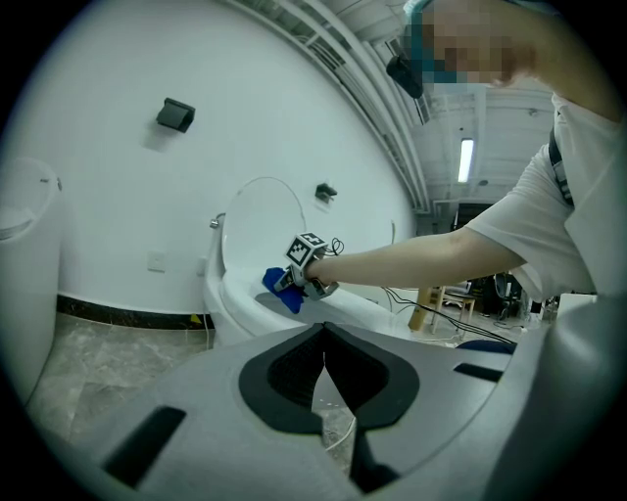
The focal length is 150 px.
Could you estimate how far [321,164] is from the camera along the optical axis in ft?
3.780

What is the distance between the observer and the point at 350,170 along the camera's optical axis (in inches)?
56.68

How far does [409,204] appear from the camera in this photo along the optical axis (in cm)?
339.0

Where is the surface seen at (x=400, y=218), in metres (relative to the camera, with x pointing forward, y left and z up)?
(2.847, -1.757, 0.680)

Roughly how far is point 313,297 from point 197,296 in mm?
693

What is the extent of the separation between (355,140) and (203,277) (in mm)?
1948

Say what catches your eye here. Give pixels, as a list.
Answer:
- strip light (466,162)

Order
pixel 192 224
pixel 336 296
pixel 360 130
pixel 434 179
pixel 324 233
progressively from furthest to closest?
pixel 434 179
pixel 360 130
pixel 324 233
pixel 192 224
pixel 336 296

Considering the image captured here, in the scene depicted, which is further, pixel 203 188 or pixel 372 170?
pixel 372 170

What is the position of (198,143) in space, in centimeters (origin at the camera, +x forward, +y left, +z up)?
(53.9, 61.1, 55.6)

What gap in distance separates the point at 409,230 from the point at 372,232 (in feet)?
7.818

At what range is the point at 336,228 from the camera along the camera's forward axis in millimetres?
1373

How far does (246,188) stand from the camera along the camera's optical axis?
1.646ft

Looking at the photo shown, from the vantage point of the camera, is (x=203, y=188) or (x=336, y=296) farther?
(x=203, y=188)

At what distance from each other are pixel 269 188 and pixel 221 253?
12.88 inches

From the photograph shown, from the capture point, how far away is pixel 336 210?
4.432ft

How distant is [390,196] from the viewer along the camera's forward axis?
2345mm

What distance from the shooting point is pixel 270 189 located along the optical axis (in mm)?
577
